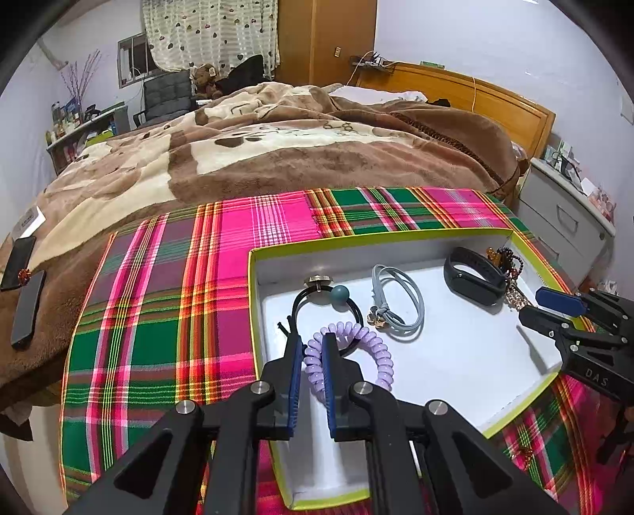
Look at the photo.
The range from the camera to the brown blanket at (277, 146) is 52.7 centimeters.
Of the surface at (350, 374) and the surface at (418, 349), the camera is farther from the surface at (418, 349).
The Euclidean distance from the surface at (221, 291) to the brown blanket at (277, 146) measures 48.3 centimeters.
Depth comparison of the surface at (476, 361) and the surface at (325, 415): the farther is the surface at (476, 361).
The camera is separated from the surface at (390, 147) by 59.9 centimeters.
In camera coordinates, the surface at (221, 291) has a depth of 17.5 centimeters.
The actual distance between the surface at (350, 374) and the surface at (215, 105) is close to 132.7 centimeters.
From where the picture was taken, the surface at (215, 105) is about 92.5 centimeters away.
